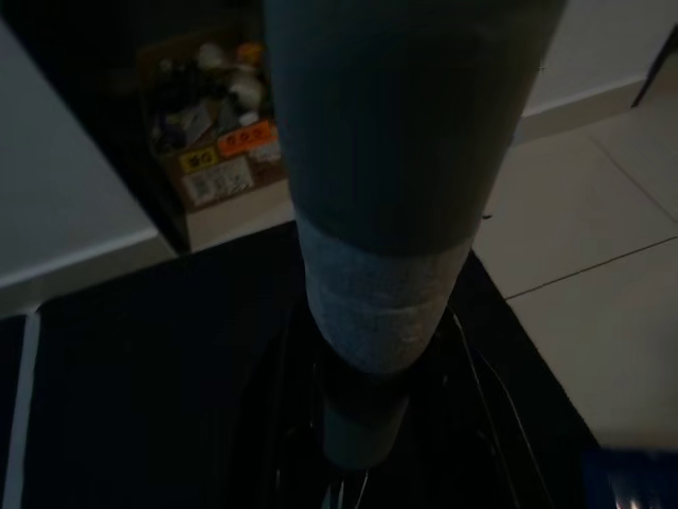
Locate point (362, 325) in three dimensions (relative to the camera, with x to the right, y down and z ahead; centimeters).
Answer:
(0.3, 1.1, 6.4)

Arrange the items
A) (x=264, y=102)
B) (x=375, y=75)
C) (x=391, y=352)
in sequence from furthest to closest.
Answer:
(x=264, y=102)
(x=391, y=352)
(x=375, y=75)

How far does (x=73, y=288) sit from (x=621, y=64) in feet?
4.19

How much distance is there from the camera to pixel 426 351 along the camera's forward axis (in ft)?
0.24

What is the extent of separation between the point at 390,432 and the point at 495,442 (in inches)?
1.65

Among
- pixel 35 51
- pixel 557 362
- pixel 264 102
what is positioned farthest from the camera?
pixel 264 102

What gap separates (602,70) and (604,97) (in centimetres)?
7.8

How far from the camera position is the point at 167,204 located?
2.928 ft

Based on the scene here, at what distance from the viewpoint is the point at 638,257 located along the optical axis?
34.05 inches

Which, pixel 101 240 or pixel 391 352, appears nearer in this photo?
pixel 391 352

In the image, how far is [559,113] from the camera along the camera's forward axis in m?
0.98

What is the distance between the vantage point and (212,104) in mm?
950

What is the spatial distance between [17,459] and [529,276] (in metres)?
1.00

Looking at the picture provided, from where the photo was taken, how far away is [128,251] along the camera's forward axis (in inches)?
34.70

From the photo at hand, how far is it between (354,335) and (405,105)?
0.04 meters

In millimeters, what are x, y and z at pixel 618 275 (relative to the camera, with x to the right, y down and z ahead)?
(546, 45, 850)

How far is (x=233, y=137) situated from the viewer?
0.89m

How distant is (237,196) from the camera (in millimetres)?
1014

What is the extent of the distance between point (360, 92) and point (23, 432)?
0.99 meters

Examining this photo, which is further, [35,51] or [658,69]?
[658,69]

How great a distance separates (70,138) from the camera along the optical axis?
2.205 ft

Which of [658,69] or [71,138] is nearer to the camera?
[71,138]

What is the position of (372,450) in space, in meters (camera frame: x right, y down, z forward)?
(0.007, 0.048, 0.105)
